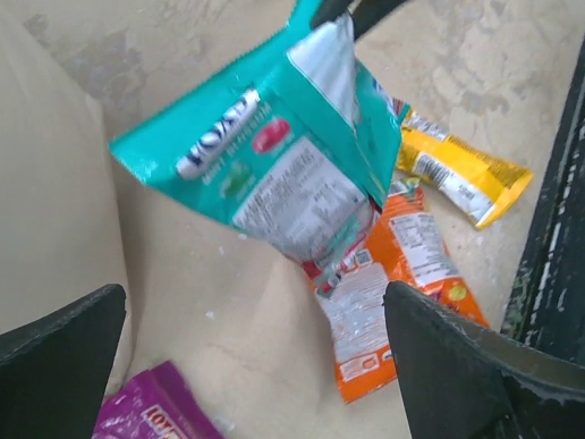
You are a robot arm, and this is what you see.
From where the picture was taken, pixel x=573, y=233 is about 40.4 cm away.
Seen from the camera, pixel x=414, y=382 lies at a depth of 12.0 cm.
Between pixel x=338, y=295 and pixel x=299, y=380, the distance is 7.9 cm.
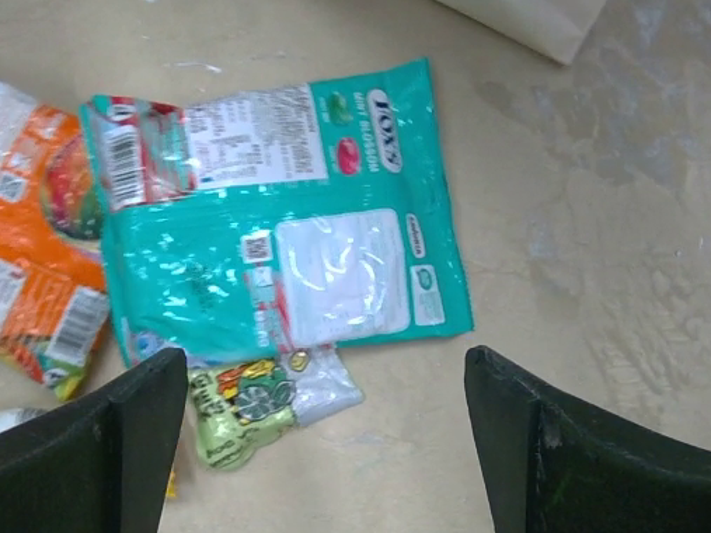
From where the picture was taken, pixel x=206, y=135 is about 24.9 cm away.
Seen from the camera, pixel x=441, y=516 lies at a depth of 26.5 cm.
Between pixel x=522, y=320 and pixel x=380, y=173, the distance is 10.2 cm.
